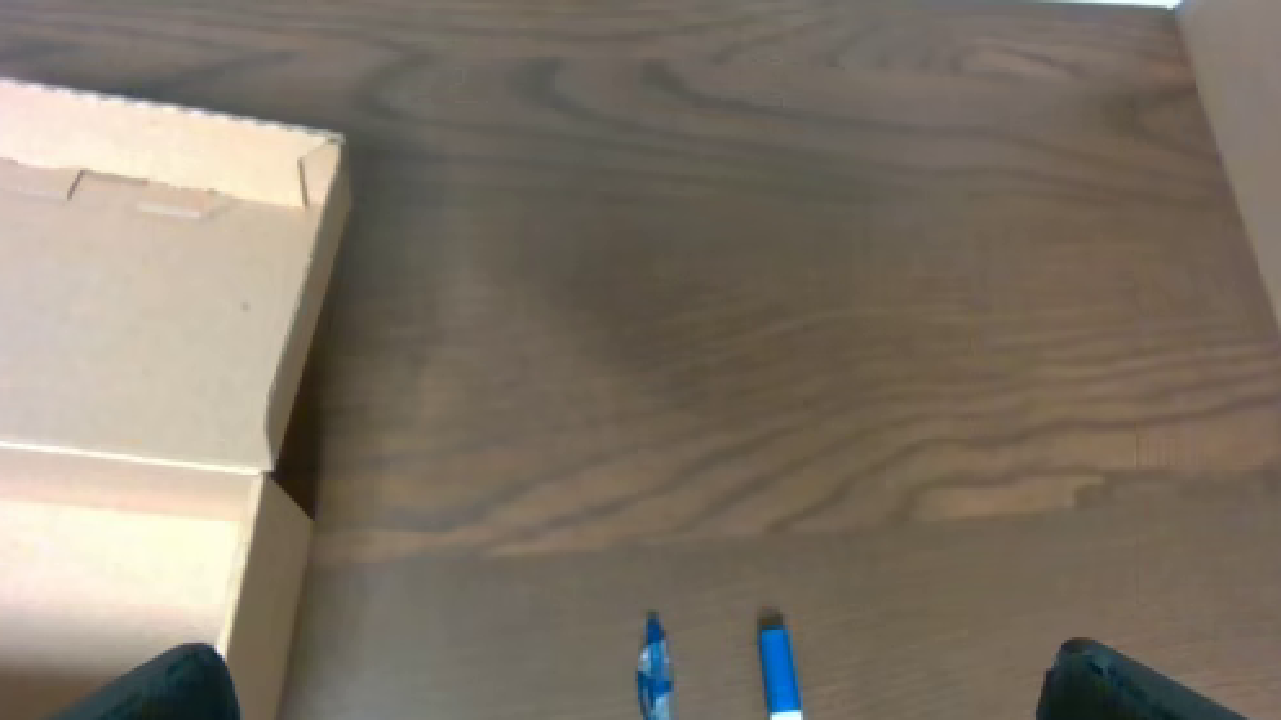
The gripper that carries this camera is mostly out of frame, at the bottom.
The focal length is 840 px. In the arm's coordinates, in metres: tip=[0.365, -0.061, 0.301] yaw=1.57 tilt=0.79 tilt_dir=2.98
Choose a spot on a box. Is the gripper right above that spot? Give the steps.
Box: pixel (78, 241)
Spot straight below the gripper: (519, 707)
Error right in the image ~ -0.191 m
Error up in the image ~ 0.175 m
Image right, in the arm's axes = (cos(yaw), sin(yaw)) = (cos(1.57), sin(1.57)) = (0.001, 1.000)
Image up, in the arm's axes = (-sin(yaw), cos(yaw)) = (-1.000, 0.001)
Move = error right * image right + error up * image up = -0.191 * (0.001, 1.000) + 0.175 * (-1.000, 0.001) = (-0.175, -0.191) m
Target = tip + move = (0.365, -0.061) + (-0.175, -0.191) = (0.190, -0.252) m
Distance to move = sqrt((-0.175)**2 + (-0.191)**2) = 0.259 m
Lined up (within 0.02 m)? 0.259 >= 0.02, so no
